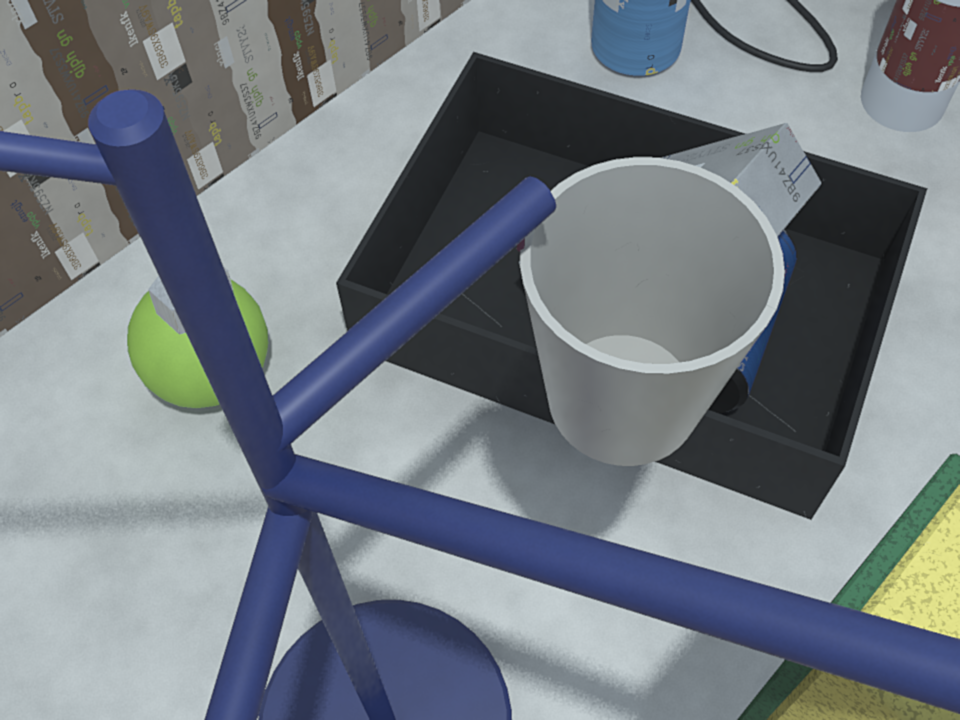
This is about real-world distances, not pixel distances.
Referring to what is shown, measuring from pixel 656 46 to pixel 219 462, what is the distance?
1.378 feet

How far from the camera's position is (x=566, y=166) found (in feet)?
2.560

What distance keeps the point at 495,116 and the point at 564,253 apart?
1.415 ft

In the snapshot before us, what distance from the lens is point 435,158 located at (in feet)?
2.388

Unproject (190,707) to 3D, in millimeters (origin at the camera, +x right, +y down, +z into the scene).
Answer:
(-156, 188, 602)

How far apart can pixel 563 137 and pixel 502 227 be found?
18.58 inches

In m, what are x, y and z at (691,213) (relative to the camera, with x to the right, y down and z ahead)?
(0.069, -0.047, 0.361)

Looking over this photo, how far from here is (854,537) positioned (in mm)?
643

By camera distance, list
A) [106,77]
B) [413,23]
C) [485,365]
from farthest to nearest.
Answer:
1. [413,23]
2. [106,77]
3. [485,365]

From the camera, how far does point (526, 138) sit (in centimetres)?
78.3

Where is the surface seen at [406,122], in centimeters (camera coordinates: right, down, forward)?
(-5.3, -17.2, 80.8)

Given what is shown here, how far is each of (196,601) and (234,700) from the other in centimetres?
36.1

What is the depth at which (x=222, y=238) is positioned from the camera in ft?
2.489

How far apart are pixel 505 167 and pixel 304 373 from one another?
1.682 ft

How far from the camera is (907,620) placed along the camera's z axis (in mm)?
255

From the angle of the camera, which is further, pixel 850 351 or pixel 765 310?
pixel 850 351

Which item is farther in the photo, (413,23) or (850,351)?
(413,23)

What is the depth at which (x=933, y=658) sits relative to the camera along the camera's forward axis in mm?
209

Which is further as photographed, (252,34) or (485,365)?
(252,34)

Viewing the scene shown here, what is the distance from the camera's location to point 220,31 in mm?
1040

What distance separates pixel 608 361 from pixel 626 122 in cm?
44.5

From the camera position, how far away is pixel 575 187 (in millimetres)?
349

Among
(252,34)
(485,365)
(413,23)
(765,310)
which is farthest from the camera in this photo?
(413,23)
